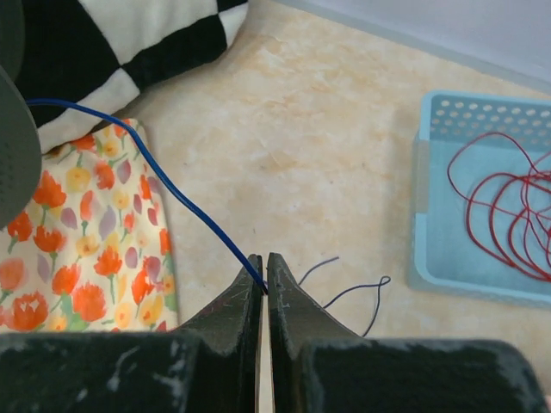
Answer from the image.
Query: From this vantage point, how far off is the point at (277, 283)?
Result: 10.7 cm
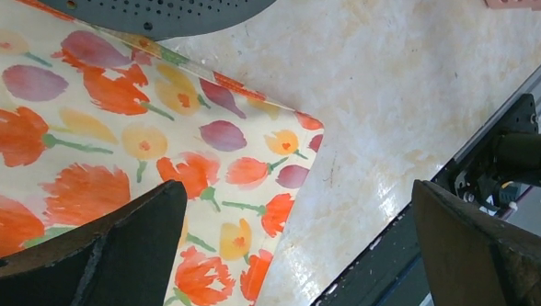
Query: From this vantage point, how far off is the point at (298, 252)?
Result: 33.6 cm
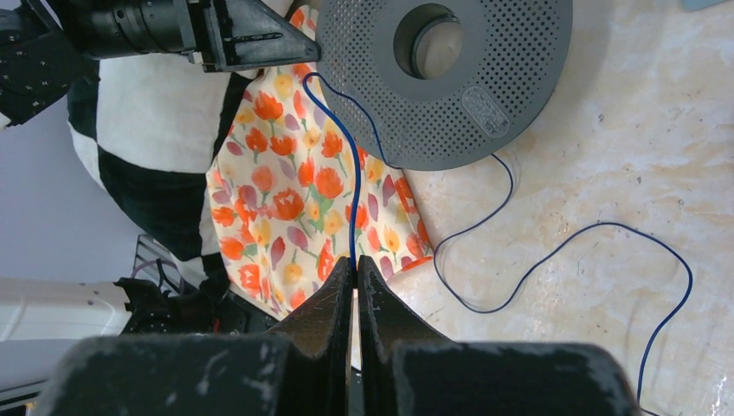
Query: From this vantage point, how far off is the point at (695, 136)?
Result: 26.1 cm
